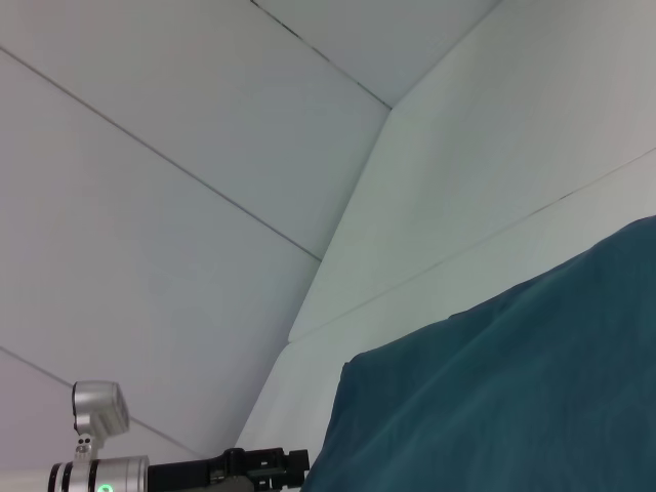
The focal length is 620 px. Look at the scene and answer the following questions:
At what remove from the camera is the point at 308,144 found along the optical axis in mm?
1223

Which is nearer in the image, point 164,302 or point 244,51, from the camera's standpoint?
point 164,302

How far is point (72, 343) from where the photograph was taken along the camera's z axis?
0.952 metres

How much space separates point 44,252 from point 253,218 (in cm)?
34.9

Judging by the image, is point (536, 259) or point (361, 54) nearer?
point (536, 259)

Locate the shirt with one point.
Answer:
(511, 399)

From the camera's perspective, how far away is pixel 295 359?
0.944 meters

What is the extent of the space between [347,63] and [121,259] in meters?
0.608

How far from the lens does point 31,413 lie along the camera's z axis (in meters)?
0.908

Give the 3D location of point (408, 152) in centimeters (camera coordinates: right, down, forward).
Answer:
(12.8, -16.8, 107.2)

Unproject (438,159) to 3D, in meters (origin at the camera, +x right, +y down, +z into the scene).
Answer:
(0.152, -0.132, 0.908)

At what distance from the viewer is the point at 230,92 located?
116.6cm

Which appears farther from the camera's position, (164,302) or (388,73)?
(388,73)

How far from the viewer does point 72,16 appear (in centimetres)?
105.5

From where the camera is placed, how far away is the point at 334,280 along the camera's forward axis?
1008mm

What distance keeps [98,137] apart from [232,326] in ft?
1.263

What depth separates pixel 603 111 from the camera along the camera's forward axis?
1.874 ft

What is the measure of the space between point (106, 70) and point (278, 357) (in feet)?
1.862
